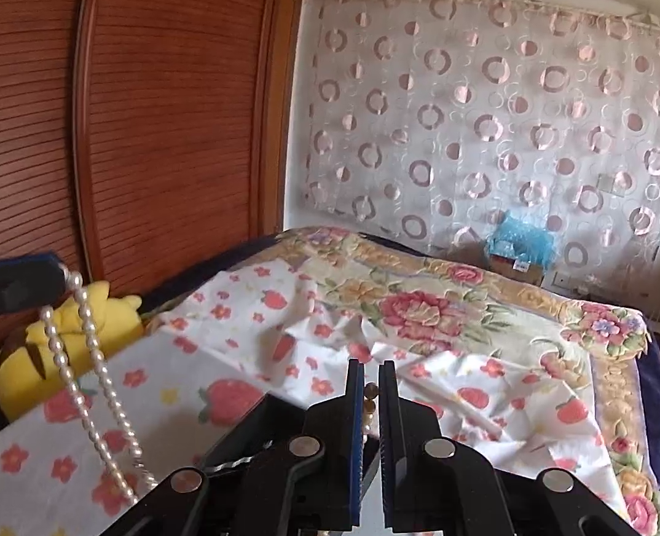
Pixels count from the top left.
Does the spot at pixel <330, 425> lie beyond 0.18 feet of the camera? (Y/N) Y
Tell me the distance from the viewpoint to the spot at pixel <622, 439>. 2.0 feet
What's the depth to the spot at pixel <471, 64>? 5.5 feet
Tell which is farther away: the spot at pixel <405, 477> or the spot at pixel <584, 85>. The spot at pixel <584, 85>
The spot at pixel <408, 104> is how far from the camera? 6.3 feet
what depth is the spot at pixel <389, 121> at 6.5 feet
